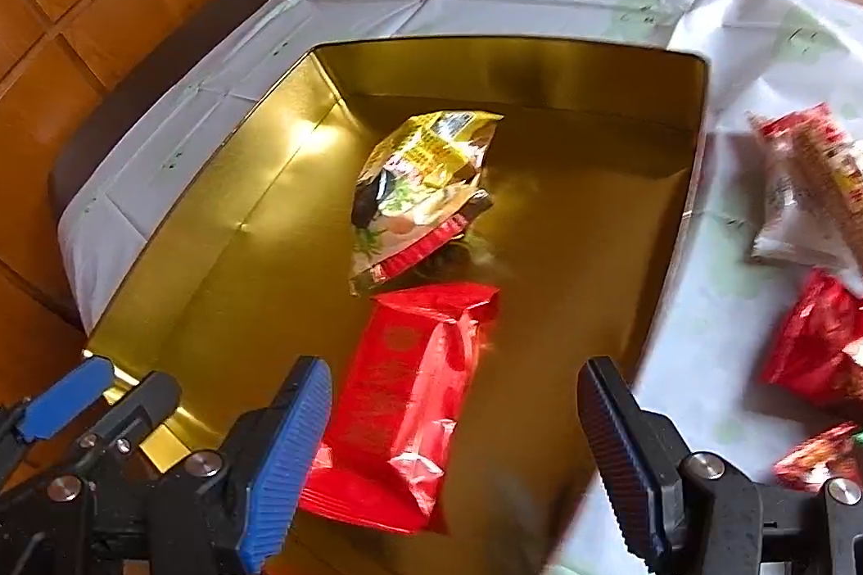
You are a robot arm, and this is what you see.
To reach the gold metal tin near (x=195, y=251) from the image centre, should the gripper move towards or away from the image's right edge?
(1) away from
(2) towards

1

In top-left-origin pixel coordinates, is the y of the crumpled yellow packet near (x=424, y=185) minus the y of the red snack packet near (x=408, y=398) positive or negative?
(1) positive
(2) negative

2

